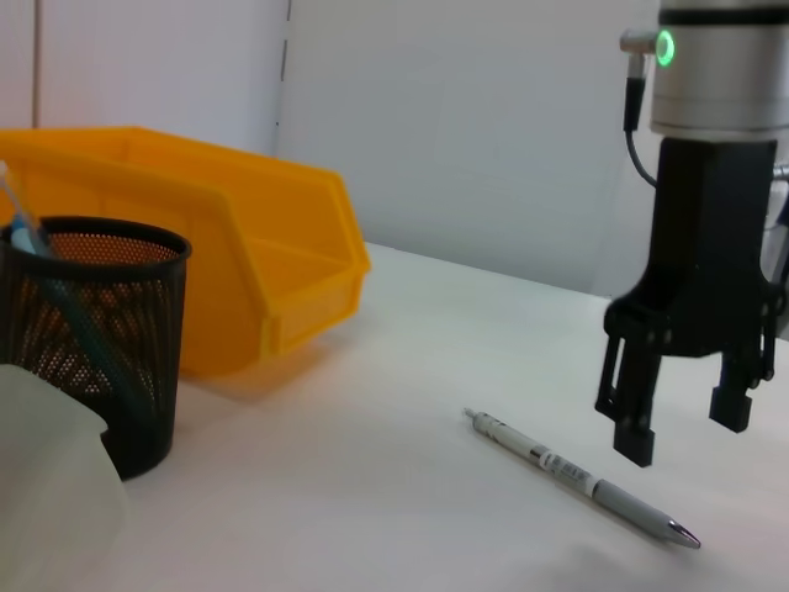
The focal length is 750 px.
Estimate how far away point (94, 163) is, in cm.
43.6
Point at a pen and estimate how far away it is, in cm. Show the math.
Position in the image: (580, 476)
Edges: (465, 411), (697, 548)
Apparent size = √((697 - 465)² + (548 - 411)²) = 269 px
Real size ≈ 14.7 cm
Depth = focal length × real size / apparent size = 750 × 14.7 / 269 = 41.0 cm
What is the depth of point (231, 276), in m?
0.416
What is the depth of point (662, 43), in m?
0.301
